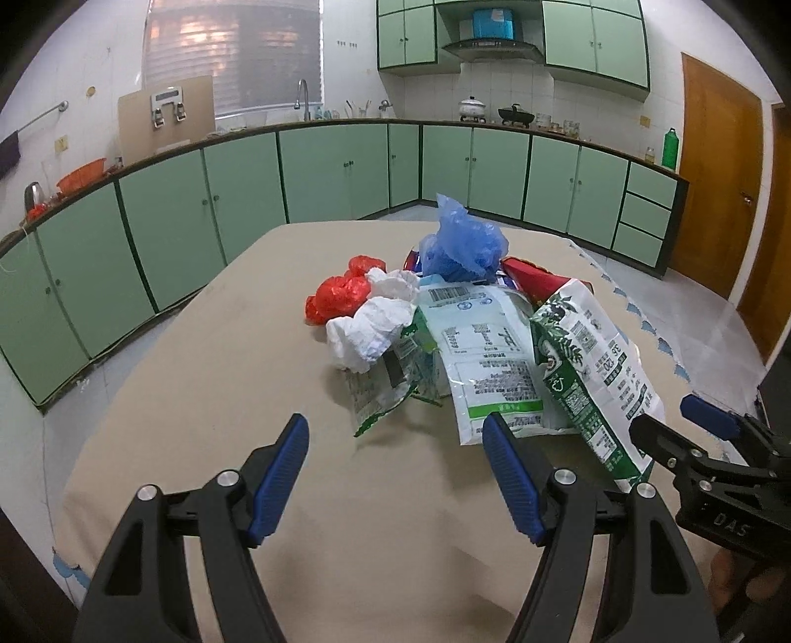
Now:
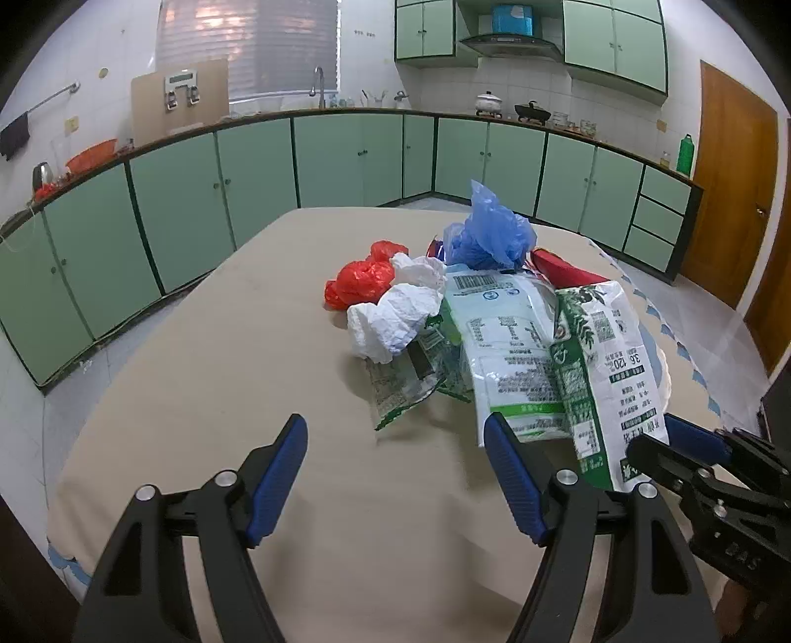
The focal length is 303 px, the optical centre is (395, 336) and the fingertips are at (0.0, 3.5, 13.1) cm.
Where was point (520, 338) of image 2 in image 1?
[494, 343]
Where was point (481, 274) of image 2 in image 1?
[454, 286]
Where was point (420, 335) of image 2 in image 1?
[396, 344]
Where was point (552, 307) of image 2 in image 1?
[526, 313]
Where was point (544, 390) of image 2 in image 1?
[519, 389]
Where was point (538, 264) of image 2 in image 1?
[510, 272]
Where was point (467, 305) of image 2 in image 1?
[442, 315]
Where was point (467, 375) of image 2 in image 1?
[443, 380]
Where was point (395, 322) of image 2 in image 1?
[370, 334]
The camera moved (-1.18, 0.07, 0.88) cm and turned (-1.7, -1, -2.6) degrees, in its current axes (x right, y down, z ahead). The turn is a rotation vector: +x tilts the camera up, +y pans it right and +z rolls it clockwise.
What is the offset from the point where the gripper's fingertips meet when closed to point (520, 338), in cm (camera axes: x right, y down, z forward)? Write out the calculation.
In image 1: (494, 343)
Lens distortion: too large to triangulate
Depth ~ 16.9 cm
Right of the camera ~ 7.5 cm
Down from the camera ~ 0.1 cm
From the fingertips = (right, down, depth) - fingertips = (7.5, 0.1, 16.9) - (0.0, 3.5, 13.1) = (7.5, -3.4, 3.8) cm
If I closed now, would that point be between the fingertips? no
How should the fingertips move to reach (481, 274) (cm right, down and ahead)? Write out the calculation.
In image 1: (454, 286)
Lens distortion: too large to triangulate
Depth ~ 22.6 cm
Right of the camera ~ 6.7 cm
Down from the camera ~ -4.8 cm
From the fingertips = (right, down, depth) - fingertips = (6.7, -4.8, 22.6) - (0.0, 3.5, 13.1) = (6.7, -8.3, 9.5) cm
If I closed now, would that point be between the fingertips? no
